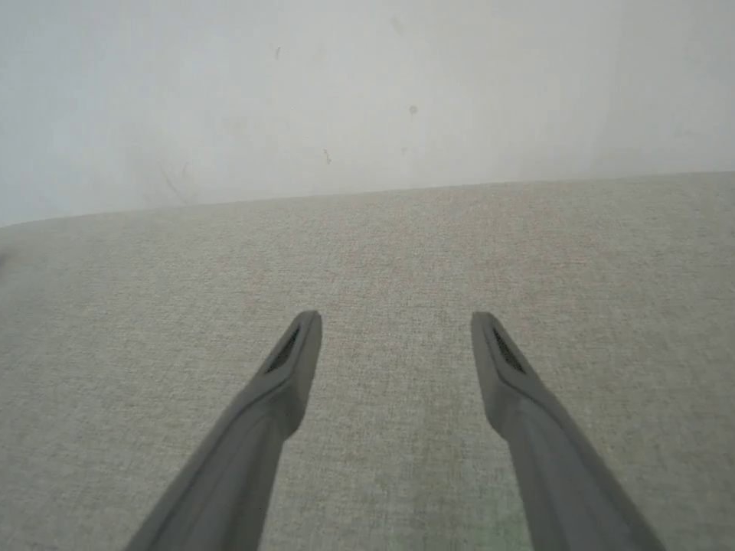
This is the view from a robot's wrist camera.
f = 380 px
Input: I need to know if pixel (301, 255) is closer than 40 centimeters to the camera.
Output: Yes
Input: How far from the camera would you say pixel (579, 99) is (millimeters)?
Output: 388 millimeters
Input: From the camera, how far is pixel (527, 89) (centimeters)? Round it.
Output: 40 centimeters
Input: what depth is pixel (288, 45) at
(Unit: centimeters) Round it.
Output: 43 centimeters
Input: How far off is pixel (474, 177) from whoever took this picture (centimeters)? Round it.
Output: 47 centimeters
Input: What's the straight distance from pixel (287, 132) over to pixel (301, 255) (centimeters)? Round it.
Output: 30 centimeters
